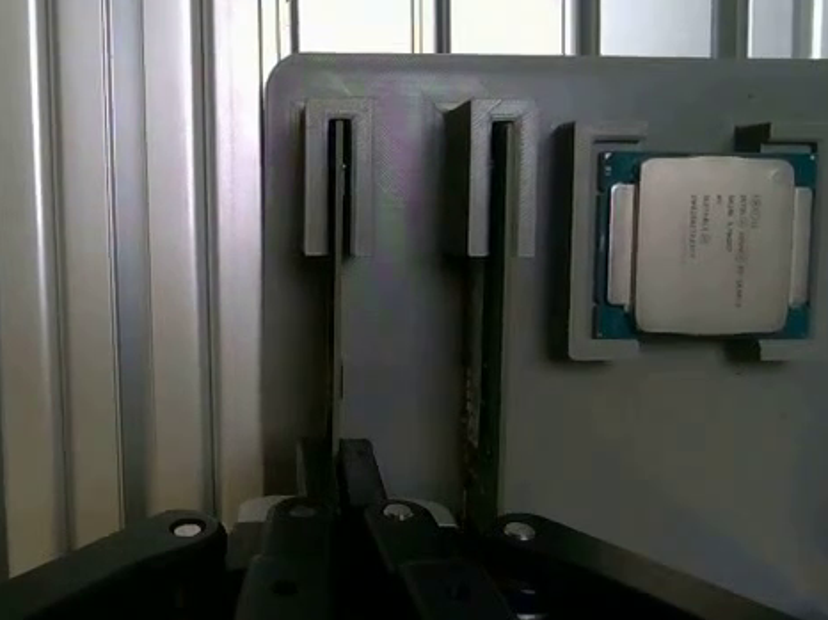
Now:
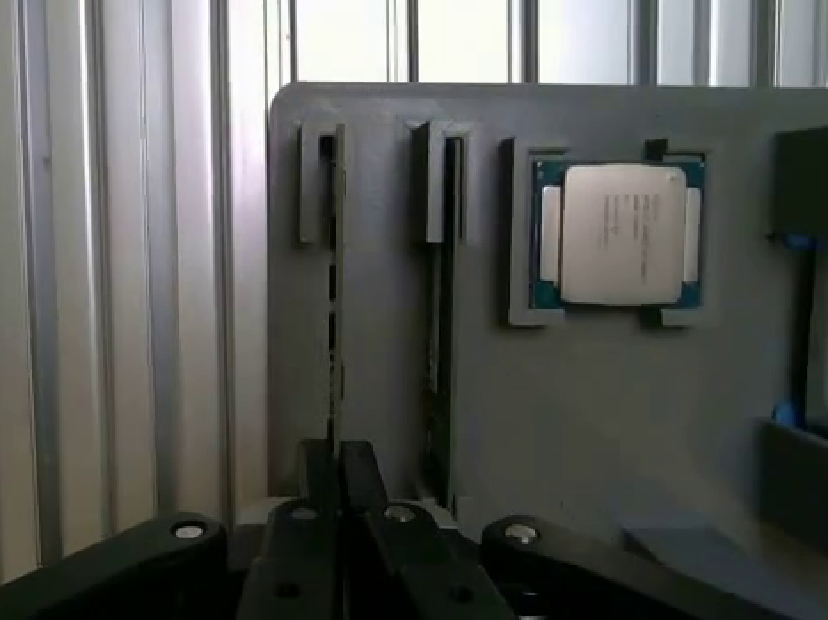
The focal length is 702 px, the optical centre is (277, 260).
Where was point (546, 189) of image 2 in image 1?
[616, 187]
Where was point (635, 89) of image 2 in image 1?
[722, 62]
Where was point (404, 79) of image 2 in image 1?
[433, 49]
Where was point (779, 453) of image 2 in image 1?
out of view
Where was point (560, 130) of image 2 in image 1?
[633, 113]
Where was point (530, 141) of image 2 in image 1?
[595, 127]
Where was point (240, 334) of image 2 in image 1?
[229, 369]
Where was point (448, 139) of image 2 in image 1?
[496, 124]
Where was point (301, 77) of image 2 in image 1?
[304, 47]
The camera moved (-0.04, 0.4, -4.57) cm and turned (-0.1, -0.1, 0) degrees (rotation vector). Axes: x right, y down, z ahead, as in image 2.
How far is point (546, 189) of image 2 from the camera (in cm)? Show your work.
Match in image 1: (616, 187)
Lens distortion: small
Without the rotation = (616, 187) rotated by (0.1, 0.1, 0) degrees = (618, 186)
Shift in x = 618 - 546 = 72 px
Pixels from centre = 618 - 277 = 341 px
Depth = (focal length * move right - pixels from centre * move ahead) / shift = (702 * (-0.04) - 341 * (-4.57)) / 72 = (-28.08 - (-1558.37)) / 72 = 1530.29 / 72 = 21.3 cm
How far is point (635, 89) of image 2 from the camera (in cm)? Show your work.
Match in image 1: (722, 62)
Lens distortion: small
Without the rotation = (722, 62) rotated by (0.1, 0.1, 0) degrees = (724, 60)
Shift in x = 724 - 635 = 89 px
Pixels from centre = 724 - 277 = 447 px
Depth = (focal length * move right - pixels from centre * move ahead) / shift = (702 * (-0.04) - 447 * (-4.57)) / 89 = (-28.08 - (-2042.79)) / 89 = 2014.71 / 89 = 22.6 cm
